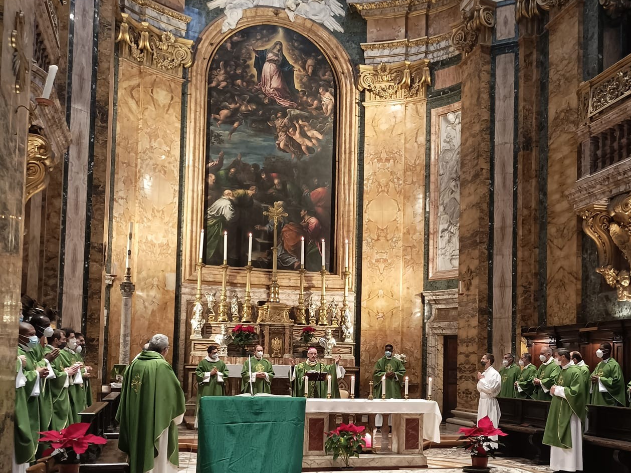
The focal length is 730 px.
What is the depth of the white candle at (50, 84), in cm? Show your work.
Opposite edges: (55, 64), (44, 99)
True size ≈ 33.6 cm
Size in the image = √((55 − 44)² + (99 − 64)²) = 37 px
Distance from the camera = focal length × true size / size in the image = 730 × 33.6 / 37 = 662.9 cm
